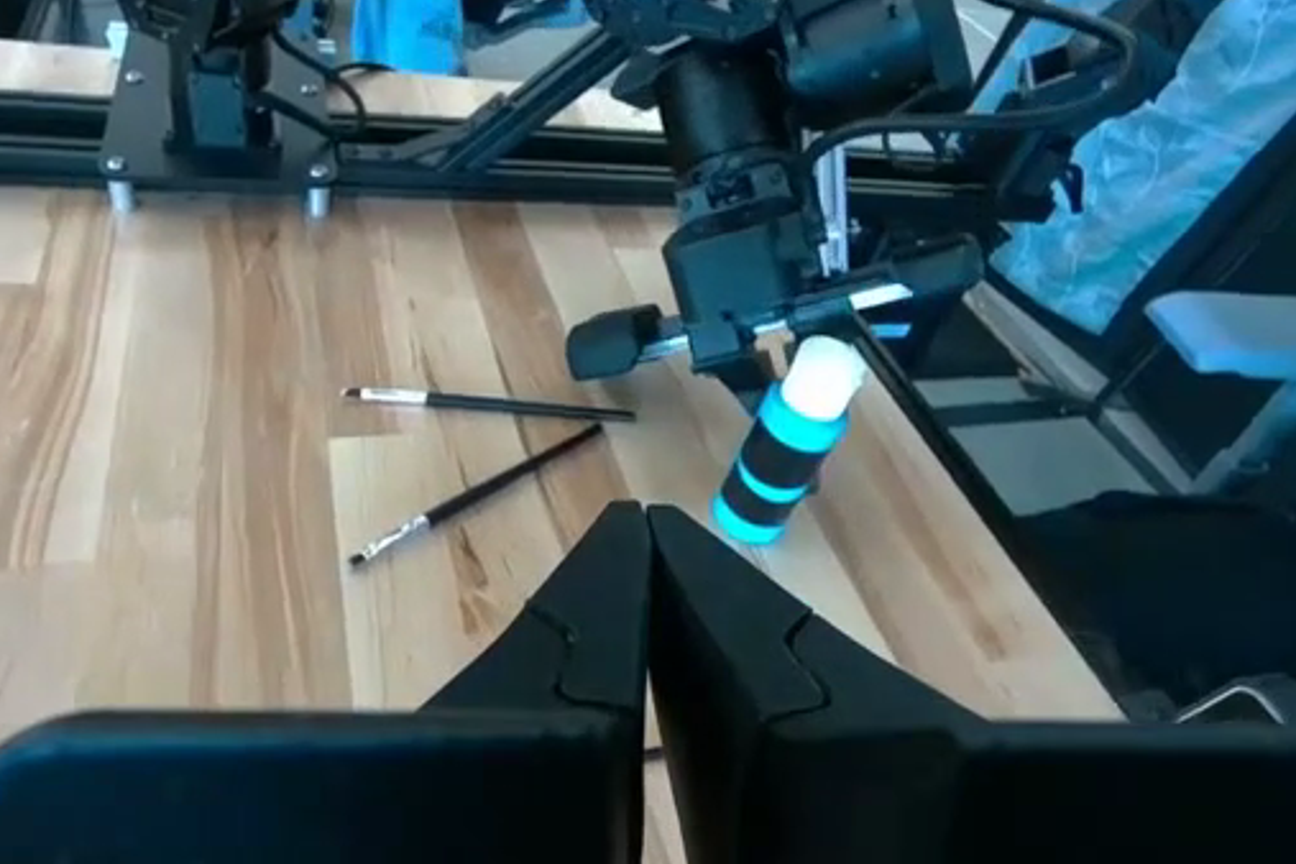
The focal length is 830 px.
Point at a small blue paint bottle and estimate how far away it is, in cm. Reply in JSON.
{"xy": [801, 423], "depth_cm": 33.0}
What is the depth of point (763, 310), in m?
0.351
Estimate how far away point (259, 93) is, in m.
0.469
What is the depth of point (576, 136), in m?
0.585
